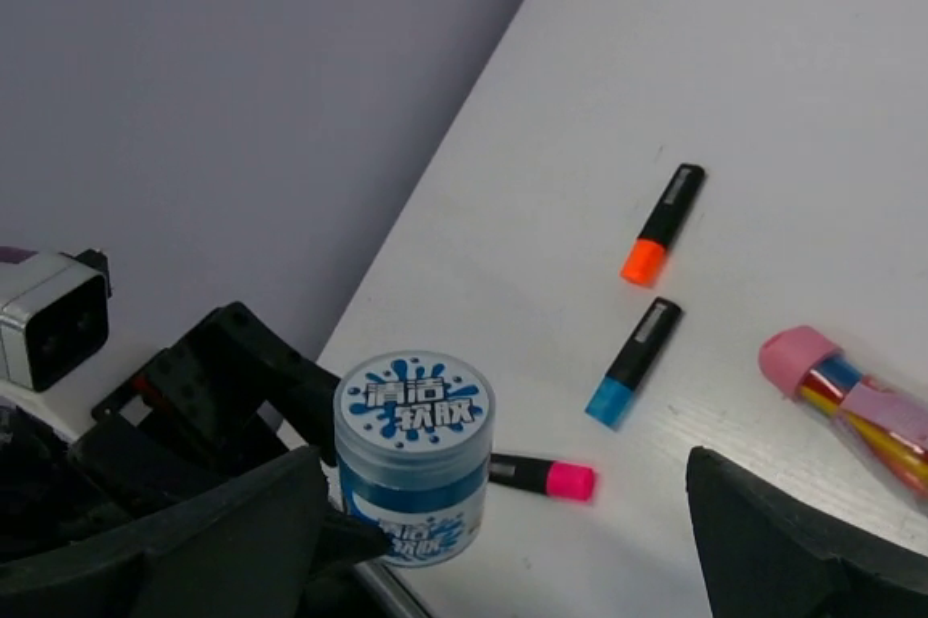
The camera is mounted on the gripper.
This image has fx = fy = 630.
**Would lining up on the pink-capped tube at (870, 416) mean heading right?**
yep

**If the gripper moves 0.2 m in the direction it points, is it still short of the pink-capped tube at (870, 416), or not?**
nope

